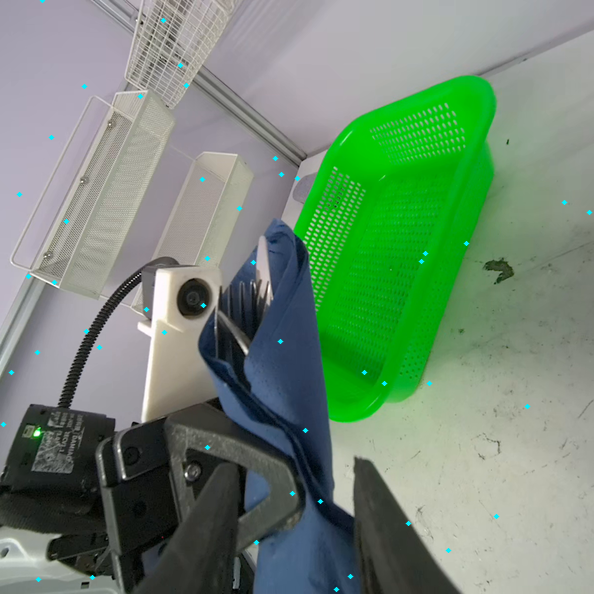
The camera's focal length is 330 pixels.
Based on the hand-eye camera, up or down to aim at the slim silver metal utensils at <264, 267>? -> Up.
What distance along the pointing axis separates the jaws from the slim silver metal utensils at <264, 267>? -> 7.0 centimeters.
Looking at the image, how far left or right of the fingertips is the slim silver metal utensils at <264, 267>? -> Left: 1.0 centimeters.
